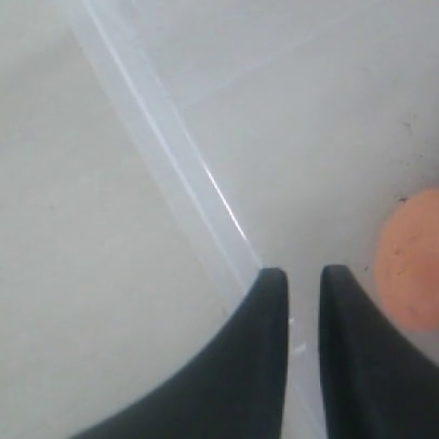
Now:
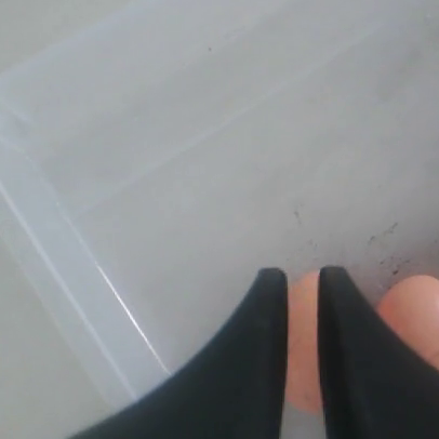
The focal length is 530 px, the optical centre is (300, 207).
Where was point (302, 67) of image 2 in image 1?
out of view
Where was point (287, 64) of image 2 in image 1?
out of view
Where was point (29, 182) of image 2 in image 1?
[137, 68]
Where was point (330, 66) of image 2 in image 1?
out of view
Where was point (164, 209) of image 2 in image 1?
[269, 108]
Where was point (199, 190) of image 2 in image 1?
[306, 92]
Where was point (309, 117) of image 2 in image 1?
[433, 19]
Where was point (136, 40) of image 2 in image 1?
out of view
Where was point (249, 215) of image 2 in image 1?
[356, 123]
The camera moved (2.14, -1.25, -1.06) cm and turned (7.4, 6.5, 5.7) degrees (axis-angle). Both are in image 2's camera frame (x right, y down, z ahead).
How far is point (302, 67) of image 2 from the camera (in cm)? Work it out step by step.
Match in image 1: out of view, so can't triangulate
Estimated depth: about 28.5 cm
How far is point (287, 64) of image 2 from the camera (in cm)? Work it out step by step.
Match in image 1: out of view, so can't triangulate
Estimated depth: about 28.5 cm
